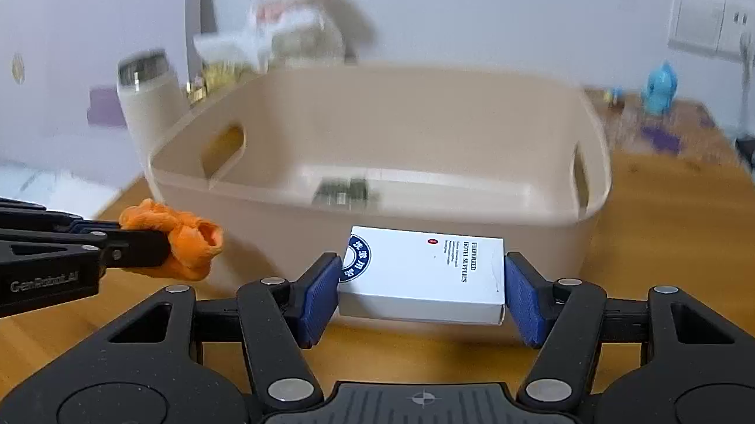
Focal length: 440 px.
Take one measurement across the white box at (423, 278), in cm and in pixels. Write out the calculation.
Physical size ≈ 3.0 cm
Endpoints: (420, 322), (428, 232)
Apparent size = sqrt((428 - 420)^2 + (322 - 232)^2) = 90 px
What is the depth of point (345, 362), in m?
0.256
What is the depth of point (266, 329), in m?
0.074
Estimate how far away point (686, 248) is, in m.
0.331
